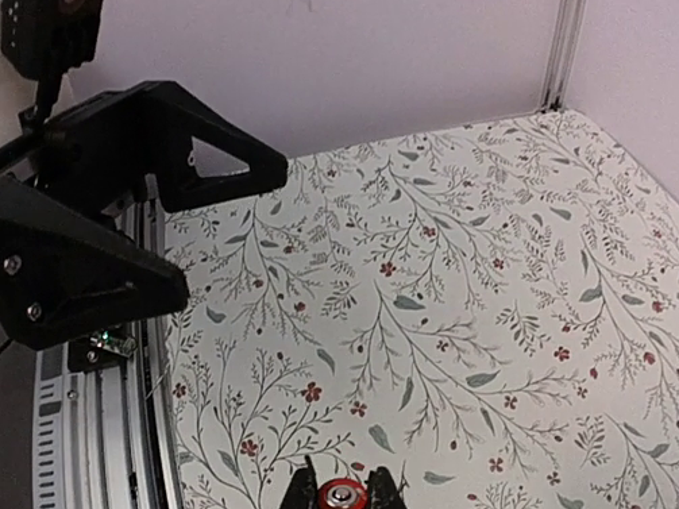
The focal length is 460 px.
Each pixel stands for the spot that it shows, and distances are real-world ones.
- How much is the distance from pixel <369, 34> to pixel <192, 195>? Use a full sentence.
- The real-world distance between pixel <369, 34> and pixel <192, 195> is approximately 0.480 m.
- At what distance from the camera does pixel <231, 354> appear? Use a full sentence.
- Along the camera's viewing axis, pixel <231, 354> is 0.440 m out.
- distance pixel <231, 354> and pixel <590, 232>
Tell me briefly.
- Straight-line distance, pixel <231, 354> to pixel <590, 232>: 0.449 m.
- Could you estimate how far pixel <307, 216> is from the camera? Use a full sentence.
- The distance from the camera to pixel <307, 216> is 0.563 m.
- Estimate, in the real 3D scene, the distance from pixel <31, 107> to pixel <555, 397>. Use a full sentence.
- In the real scene, pixel <31, 107> and pixel <555, 397> are separated by 0.451 m, point to point.
